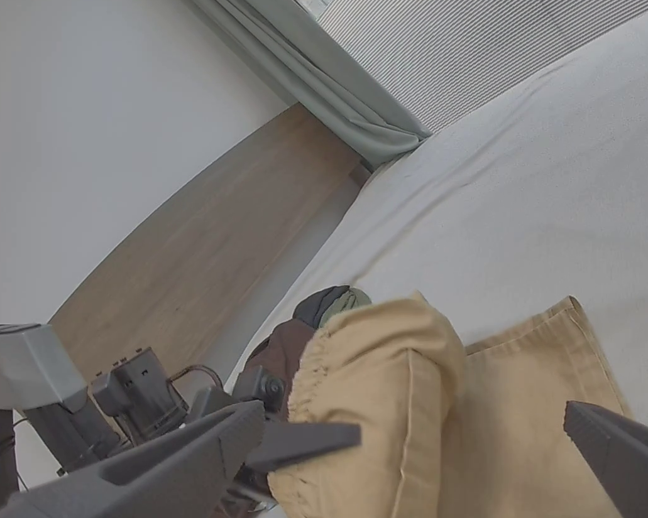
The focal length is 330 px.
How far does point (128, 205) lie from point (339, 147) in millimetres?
869

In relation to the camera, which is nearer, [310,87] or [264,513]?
[264,513]

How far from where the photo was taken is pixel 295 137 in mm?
1316

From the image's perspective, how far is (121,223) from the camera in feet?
3.18

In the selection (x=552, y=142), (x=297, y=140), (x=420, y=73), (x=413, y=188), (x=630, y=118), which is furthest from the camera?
(x=297, y=140)

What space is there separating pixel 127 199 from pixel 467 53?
4.095ft

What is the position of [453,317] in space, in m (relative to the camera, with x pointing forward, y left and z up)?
(0.361, -0.150, -0.071)

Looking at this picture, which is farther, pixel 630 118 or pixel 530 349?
pixel 630 118

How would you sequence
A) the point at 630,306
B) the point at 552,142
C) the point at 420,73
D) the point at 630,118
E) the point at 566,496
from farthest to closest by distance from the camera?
the point at 420,73 → the point at 552,142 → the point at 630,118 → the point at 630,306 → the point at 566,496

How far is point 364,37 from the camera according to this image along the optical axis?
3.695 feet

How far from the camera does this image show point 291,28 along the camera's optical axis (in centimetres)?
112.4

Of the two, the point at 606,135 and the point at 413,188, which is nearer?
the point at 606,135

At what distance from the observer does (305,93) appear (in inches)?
49.59

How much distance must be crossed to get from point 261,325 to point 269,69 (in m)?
1.00

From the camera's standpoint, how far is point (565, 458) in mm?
158

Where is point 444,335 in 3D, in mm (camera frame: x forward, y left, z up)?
(184, -70, -47)

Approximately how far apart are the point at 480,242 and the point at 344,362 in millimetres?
317

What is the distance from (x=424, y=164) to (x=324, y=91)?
1.890ft

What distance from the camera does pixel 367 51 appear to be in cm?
116.1

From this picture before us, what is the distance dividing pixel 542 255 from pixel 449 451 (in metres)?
0.23

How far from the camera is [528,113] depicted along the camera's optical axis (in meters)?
0.61

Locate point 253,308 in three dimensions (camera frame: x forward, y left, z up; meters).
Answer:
(1.059, 0.226, -0.157)

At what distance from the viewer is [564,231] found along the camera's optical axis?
0.964 ft
